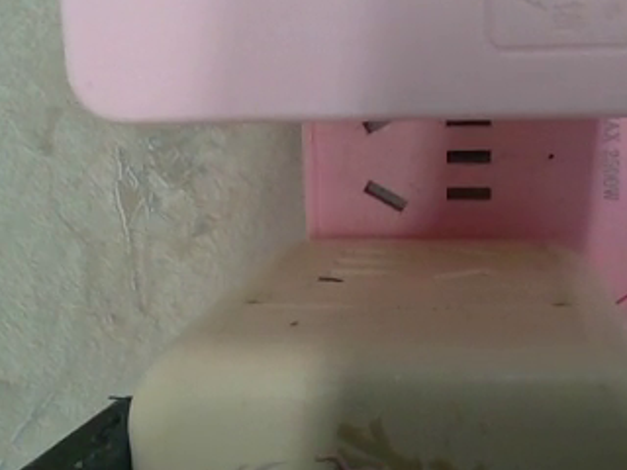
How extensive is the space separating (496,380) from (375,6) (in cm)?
3.7

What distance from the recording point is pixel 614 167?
12.2cm

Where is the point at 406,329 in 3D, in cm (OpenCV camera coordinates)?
(1.0, 1.0, 8.2)

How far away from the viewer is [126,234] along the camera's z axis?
156mm

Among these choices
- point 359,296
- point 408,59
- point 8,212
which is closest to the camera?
point 408,59

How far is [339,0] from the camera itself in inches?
2.69

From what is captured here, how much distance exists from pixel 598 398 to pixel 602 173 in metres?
0.061

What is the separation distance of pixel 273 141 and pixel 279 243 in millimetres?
22

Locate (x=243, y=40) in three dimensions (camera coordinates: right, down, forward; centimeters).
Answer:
(-0.6, -1.8, 7.1)

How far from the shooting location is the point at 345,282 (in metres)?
0.101

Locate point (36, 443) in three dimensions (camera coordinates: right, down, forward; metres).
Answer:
(-0.052, 0.039, 0.155)

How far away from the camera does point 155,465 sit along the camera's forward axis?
80 mm

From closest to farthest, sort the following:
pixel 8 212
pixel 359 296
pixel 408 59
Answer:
pixel 408 59 < pixel 359 296 < pixel 8 212

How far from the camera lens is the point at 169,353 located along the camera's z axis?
82mm

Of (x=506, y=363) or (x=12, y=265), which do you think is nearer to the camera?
(x=506, y=363)

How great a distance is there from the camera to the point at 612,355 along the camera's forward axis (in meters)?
0.073

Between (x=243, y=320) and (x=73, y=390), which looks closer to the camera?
(x=243, y=320)

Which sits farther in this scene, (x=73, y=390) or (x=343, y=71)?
(x=73, y=390)

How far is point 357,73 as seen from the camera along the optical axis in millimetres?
69

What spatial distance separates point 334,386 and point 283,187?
0.305 ft

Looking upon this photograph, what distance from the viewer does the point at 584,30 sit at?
0.064m

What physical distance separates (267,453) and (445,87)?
39 millimetres
